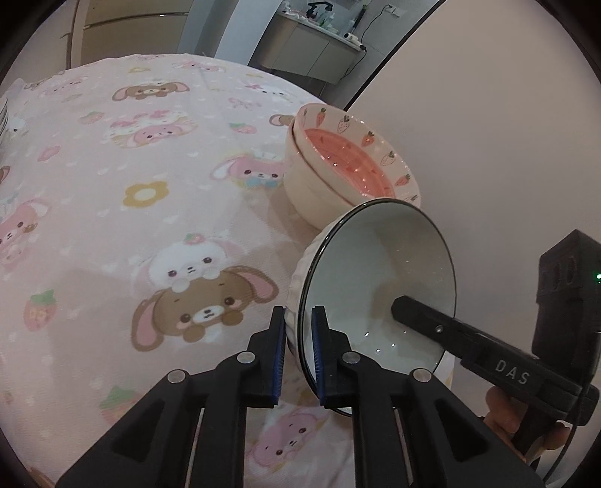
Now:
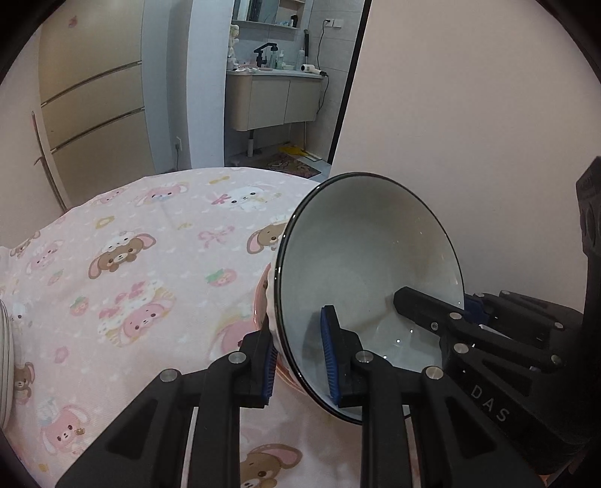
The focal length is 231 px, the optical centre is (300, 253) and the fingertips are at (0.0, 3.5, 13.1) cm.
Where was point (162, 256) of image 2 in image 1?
[192, 100]
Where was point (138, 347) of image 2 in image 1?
[143, 151]
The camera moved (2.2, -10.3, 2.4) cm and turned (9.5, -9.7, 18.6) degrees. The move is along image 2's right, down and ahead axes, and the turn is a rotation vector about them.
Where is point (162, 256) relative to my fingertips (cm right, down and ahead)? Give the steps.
Match in image 1: (192, 100)
Lens distortion: too large to triangulate
Depth by eye ≈ 23.0 cm
Right of the camera ≈ -15.7 cm
Down from the camera ≈ 0.4 cm
Offset = (right, down, depth) − fingertips = (-15.7, 0.4, 23.0) − (0.0, 3.5, 13.1) = (-15.7, -3.1, 9.9) cm
Would the fingertips close on that exact spot? no
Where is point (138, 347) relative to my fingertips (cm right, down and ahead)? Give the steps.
Match in image 1: (143, 151)
Lens distortion: too large to triangulate
Depth by eye ≈ 15.8 cm
Right of the camera ≈ -14.6 cm
Down from the camera ≈ 8.5 cm
Offset = (right, down, depth) − fingertips = (-14.6, 8.5, 15.8) − (0.0, 3.5, 13.1) = (-14.6, 5.0, 2.7) cm
Would the fingertips close on that exact spot? no
